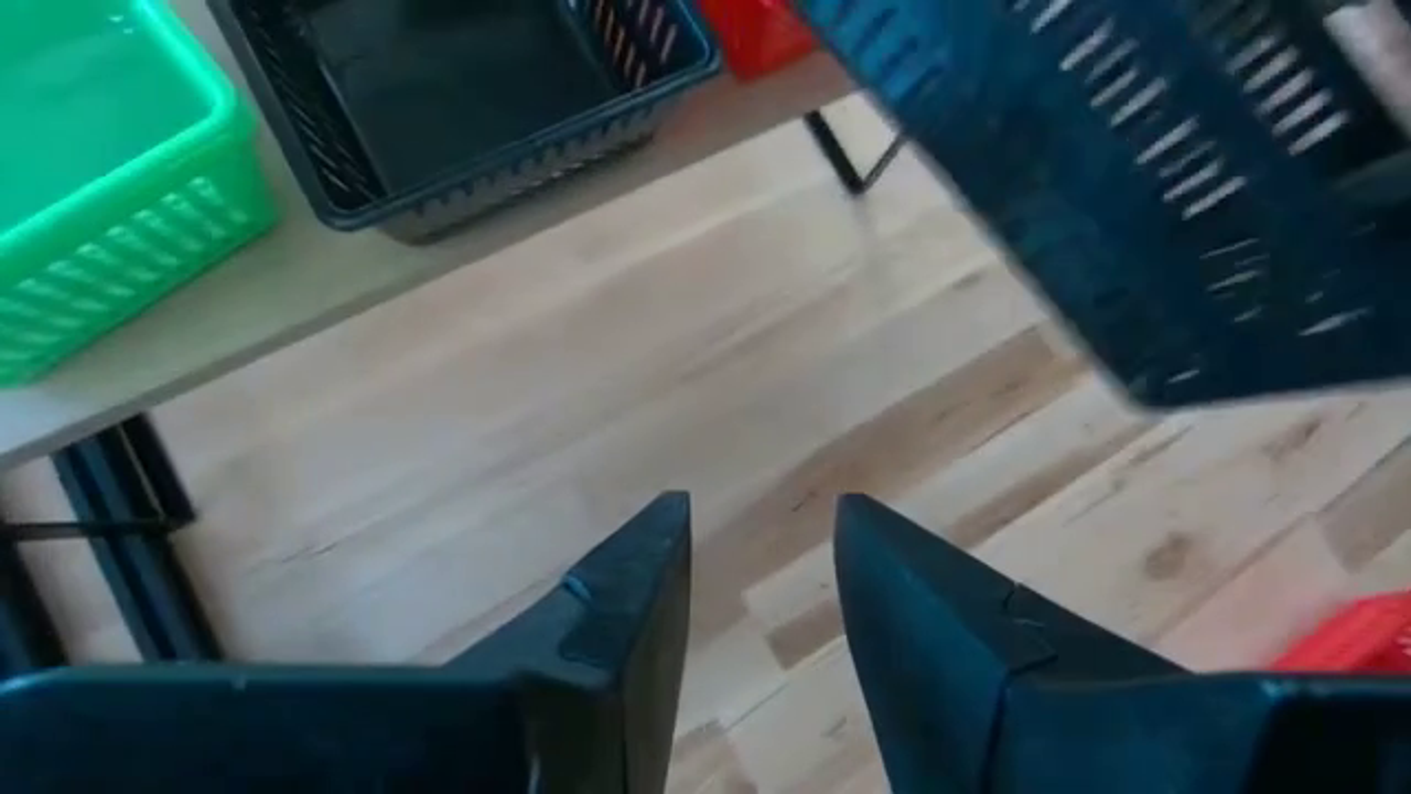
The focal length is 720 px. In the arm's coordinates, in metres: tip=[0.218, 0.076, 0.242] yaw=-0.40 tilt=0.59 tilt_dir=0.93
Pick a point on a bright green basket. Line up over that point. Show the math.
Bright green basket: pixel (135, 195)
Where the gripper would land: (651, 553)
Offset right in the picture ≈ -0.131 m
Offset up in the picture ≈ 0.073 m
Picture right, in the arm's axes = (cos(yaw), sin(yaw)) = (cos(-0.40), sin(-0.40)) = (0.921, -0.389)
Picture up, in the arm's axes = (-sin(yaw), cos(yaw)) = (0.389, 0.921)
Move = offset right * picture right + offset up * picture up = -0.131 * (0.921, -0.389) + 0.073 * (0.389, 0.921) = (-0.092, 0.118) m
New position = tip + move = (0.218, 0.076) + (-0.092, 0.118) = (0.126, 0.194) m
Length of the move = sqrt((-0.092)^2 + 0.118^2) = 0.150 m
Lined up already (within 0.02 m)? 0.150 >= 0.02, so no
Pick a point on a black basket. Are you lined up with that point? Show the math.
Black basket: pixel (444, 102)
Where the gripper would land: (651, 553)
Offset right in the picture ≈ -0.082 m
Offset up in the picture ≈ 0.142 m
Picture right, in the arm's axes = (cos(yaw), sin(yaw)) = (cos(-0.40), sin(-0.40)) = (0.921, -0.389)
Picture up, in the arm's axes = (-sin(yaw), cos(yaw)) = (0.389, 0.921)
Move = offset right * picture right + offset up * picture up = -0.082 * (0.921, -0.389) + 0.142 * (0.389, 0.921) = (-0.020, 0.163) m
New position = tip + move = (0.218, 0.076) + (-0.020, 0.163) = (0.198, 0.239) m
Length of the move = sqrt((-0.020)^2 + 0.163^2) = 0.164 m
Lined up (within 0.02 m)? 0.164 >= 0.02, so no
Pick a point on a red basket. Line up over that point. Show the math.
Red basket: pixel (766, 40)
Where the gripper would land: (651, 553)
Offset right in the picture ≈ 0.020 m
Offset up in the picture ≈ 0.152 m
Picture right, in the arm's axes = (cos(yaw), sin(yaw)) = (cos(-0.40), sin(-0.40)) = (0.921, -0.389)
Picture up, in the arm's axes = (-sin(yaw), cos(yaw)) = (0.389, 0.921)
Move = offset right * picture right + offset up * picture up = 0.020 * (0.921, -0.389) + 0.152 * (0.389, 0.921) = (0.078, 0.132) m
New position = tip + move = (0.218, 0.076) + (0.078, 0.132) = (0.296, 0.208) m
Length of the move = sqrt(0.078^2 + 0.132^2) = 0.153 m
Lined up already (within 0.02 m)? 0.153 >= 0.02, so no
